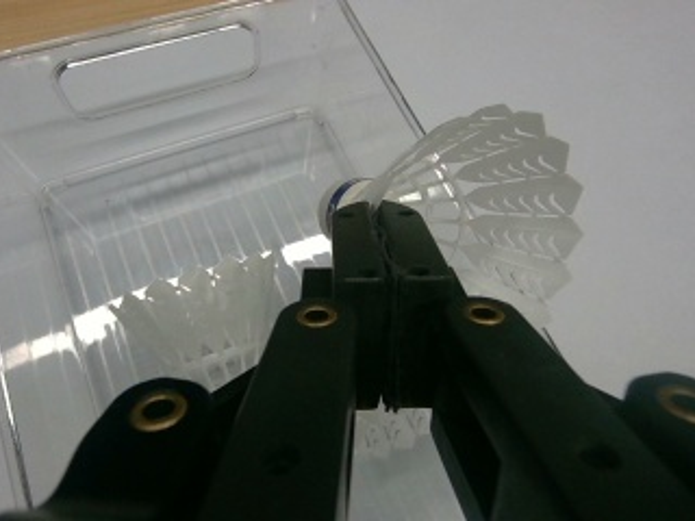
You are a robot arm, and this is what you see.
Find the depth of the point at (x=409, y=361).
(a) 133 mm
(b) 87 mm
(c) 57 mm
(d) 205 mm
b
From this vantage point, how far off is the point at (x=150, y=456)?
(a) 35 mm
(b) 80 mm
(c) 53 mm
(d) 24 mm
c
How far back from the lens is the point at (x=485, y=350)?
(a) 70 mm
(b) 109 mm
a
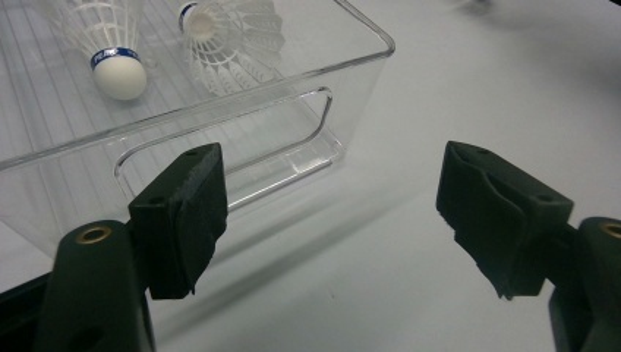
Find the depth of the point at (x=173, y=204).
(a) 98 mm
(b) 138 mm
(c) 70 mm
c
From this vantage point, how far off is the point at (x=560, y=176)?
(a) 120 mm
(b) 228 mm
b
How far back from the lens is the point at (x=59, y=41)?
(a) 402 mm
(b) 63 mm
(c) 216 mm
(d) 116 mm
c
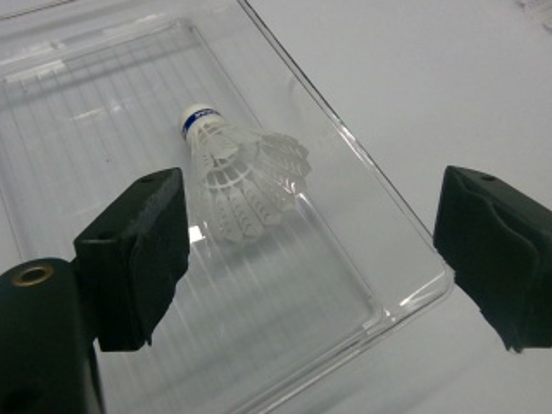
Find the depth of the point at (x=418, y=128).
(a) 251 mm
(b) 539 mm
a
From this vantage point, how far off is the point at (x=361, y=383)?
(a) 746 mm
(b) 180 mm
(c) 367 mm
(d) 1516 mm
b
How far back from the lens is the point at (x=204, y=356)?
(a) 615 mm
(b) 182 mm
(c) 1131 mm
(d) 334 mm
b
